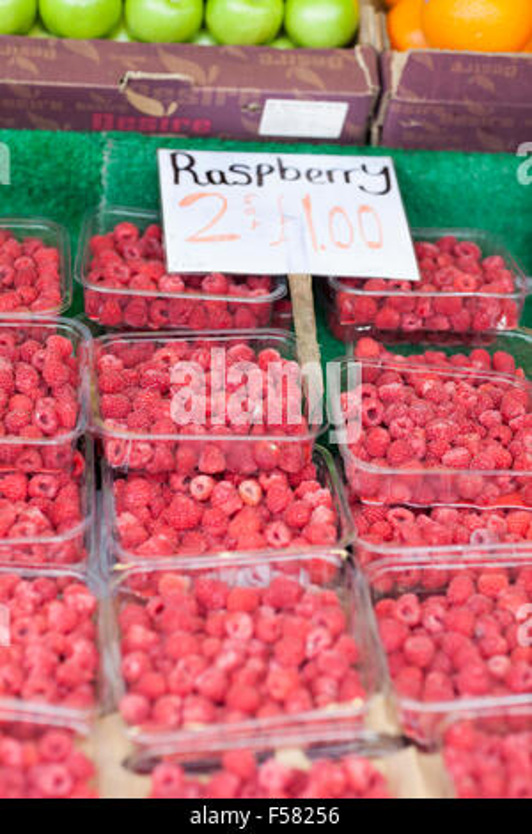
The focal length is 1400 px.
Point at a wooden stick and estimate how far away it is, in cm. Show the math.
Position in the image: (307, 338)
Opposite edges: (298, 275), (314, 414)
Size in pixels = √((314 − 298)² + (414 − 275)²) = 140 px
True size ≈ 8.9 cm
Depth = focal length × true size ÷ size in pixels = 1400 × 8.9 ÷ 140 = 89.0 cm
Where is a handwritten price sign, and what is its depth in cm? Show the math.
Position in the image: (284, 215)
Opposite edges: (162, 203), (408, 228)
Size in pixels = √((408 − 162)² + (228 − 203)²) = 247 px
True size ≈ 16.3 cm
Depth = focal length × true size ÷ size in pixels = 1400 × 16.3 ÷ 247 = 92.4 cm
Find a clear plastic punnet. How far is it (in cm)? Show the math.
Position in the image: (243, 650)
Opposite edges: (116, 660), (375, 636)
Size in pixels = √((375 − 116)² + (660 − 636)²) = 260 px
True size ≈ 13.2 cm
Depth = focal length × true size ÷ size in pixels = 1400 × 13.2 ÷ 260 = 71.1 cm
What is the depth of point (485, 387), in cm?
87.2
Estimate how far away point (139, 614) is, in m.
0.72
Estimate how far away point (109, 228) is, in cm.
95.5
